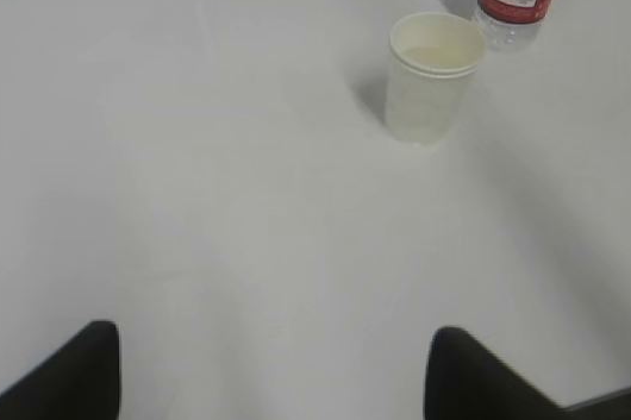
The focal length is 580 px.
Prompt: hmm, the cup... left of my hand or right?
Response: right

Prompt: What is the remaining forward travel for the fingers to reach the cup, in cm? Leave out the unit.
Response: 32.6

